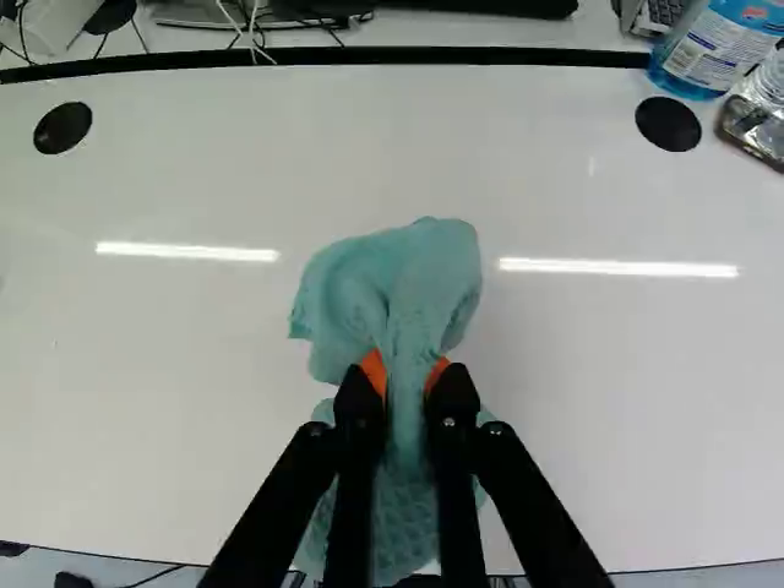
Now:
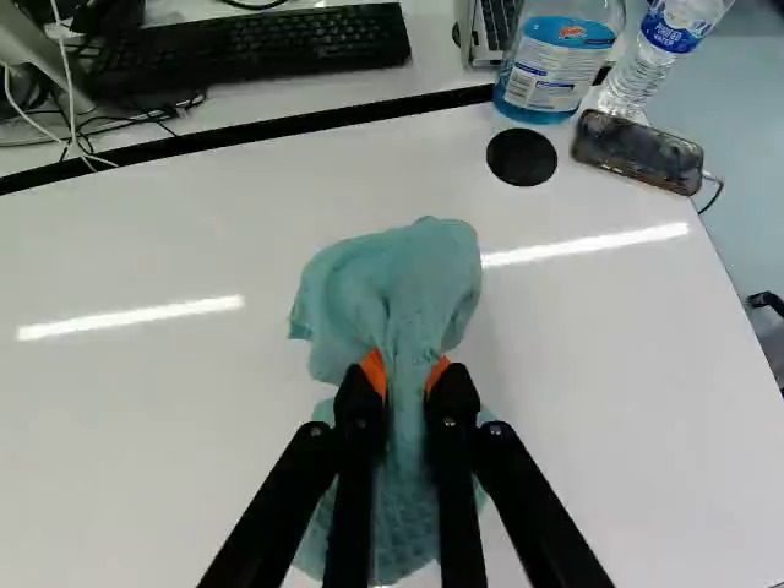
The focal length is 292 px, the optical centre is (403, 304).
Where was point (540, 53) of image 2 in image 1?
[717, 27]
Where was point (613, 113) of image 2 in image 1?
[758, 104]
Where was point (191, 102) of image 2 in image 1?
[361, 17]
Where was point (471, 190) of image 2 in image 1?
[617, 144]
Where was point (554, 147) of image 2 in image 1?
[699, 121]
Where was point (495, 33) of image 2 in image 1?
[656, 8]
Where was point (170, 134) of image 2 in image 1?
[338, 43]
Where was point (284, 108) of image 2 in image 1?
[446, 38]
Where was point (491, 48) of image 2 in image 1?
[652, 20]
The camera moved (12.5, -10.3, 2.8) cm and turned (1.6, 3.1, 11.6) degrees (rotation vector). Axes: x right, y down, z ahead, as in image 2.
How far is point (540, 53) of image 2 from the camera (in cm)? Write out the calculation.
Match in image 1: (717, 27)
Lens distortion: too large to triangulate
Depth by eye ≈ 30.6 cm
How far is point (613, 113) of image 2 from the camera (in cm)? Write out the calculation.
Match in image 1: (758, 104)
Lens distortion: too large to triangulate
Depth by eye ≈ 38.2 cm
